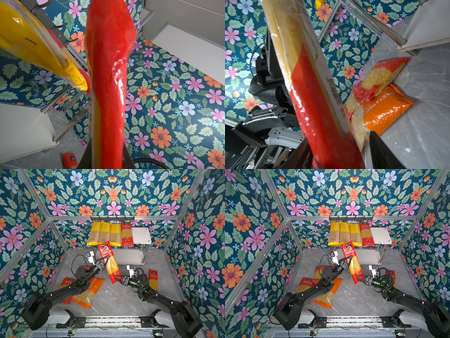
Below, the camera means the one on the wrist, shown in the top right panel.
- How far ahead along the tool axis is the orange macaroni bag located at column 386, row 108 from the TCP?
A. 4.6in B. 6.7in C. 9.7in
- B. 6.7in
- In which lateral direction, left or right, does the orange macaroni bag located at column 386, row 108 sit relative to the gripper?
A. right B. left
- A. right
